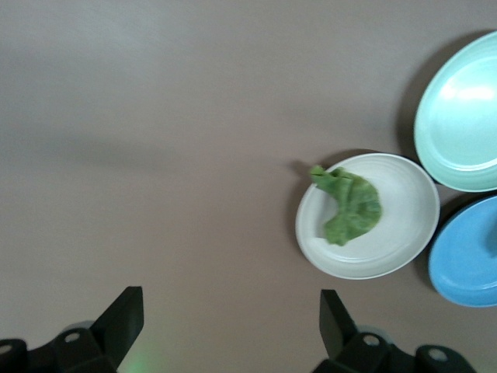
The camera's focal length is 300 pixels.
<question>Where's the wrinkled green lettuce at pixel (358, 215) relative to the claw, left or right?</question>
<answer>right</answer>
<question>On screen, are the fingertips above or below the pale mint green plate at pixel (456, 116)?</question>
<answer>below</answer>
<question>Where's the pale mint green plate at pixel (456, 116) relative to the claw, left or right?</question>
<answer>right</answer>
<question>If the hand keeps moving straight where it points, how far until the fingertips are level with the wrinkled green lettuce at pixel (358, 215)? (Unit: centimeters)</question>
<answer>27.1</answer>
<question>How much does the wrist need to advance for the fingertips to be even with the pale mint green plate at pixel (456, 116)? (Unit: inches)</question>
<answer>9.2</answer>
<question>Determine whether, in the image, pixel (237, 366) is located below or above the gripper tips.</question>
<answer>below</answer>
